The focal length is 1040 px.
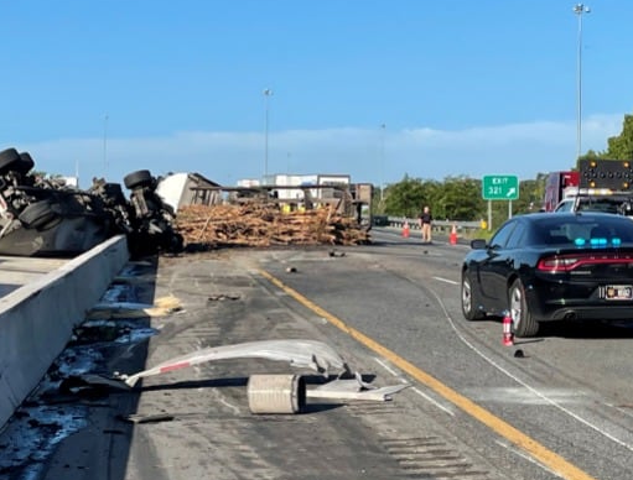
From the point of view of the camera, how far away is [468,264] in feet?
48.2

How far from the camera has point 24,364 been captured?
29.9 ft

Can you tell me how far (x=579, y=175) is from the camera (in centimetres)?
3655

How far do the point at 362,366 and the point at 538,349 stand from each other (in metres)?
2.34

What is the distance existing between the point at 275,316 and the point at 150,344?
345cm

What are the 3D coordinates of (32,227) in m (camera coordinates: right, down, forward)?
(-8.14, -0.37, 29.65)

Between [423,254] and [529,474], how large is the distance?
28.1m

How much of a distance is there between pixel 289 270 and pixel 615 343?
14671mm

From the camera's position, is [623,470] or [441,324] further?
[441,324]

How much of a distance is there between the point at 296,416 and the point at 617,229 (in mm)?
6241

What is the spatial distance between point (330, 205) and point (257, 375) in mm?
32295

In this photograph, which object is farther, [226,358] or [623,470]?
[226,358]

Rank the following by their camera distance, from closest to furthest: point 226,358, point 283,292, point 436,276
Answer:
point 226,358 < point 283,292 < point 436,276

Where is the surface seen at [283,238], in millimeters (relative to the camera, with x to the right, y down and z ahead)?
(-1287, -71, 39893)

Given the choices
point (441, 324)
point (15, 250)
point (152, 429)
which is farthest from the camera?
point (15, 250)

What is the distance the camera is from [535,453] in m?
6.98

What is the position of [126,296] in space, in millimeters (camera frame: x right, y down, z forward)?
(-3517, 1046, 19211)

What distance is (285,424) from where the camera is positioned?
7980 millimetres

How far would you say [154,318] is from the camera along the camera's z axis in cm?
1537

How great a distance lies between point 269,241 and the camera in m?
39.6

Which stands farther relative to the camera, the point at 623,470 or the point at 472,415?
the point at 472,415

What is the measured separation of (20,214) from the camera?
29570mm

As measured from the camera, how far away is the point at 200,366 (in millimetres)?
10564
